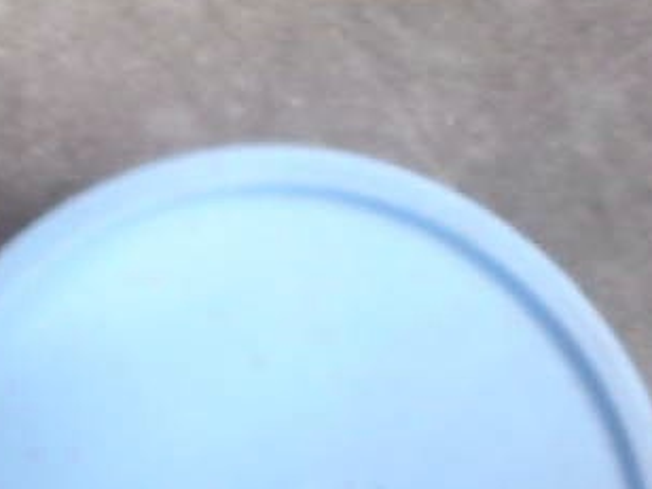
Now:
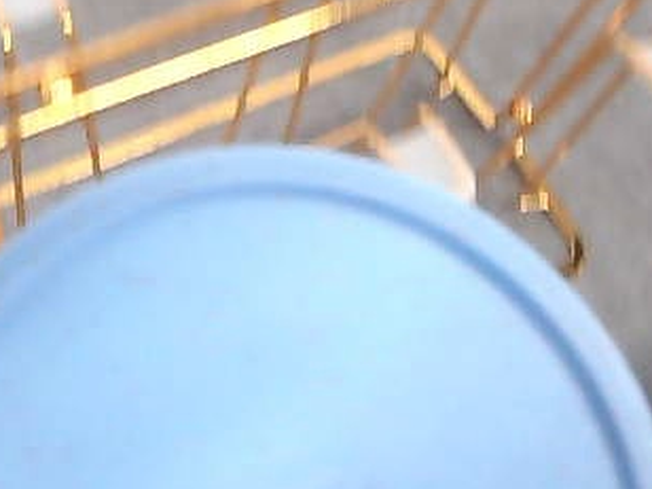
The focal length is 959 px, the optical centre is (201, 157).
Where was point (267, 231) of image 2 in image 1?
moved
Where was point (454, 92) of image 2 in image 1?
out of view
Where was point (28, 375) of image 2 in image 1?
moved
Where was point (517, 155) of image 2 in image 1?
out of view
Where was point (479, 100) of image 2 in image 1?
out of view
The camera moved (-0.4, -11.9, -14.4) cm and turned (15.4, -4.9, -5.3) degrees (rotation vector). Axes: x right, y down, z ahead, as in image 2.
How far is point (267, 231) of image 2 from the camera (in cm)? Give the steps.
Same point in image 1: it moved, so can't triangulate
Depth ≈ 8.0 cm
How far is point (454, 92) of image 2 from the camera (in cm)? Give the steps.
Same point in image 1: out of view, so can't triangulate
Depth ≈ 43.9 cm
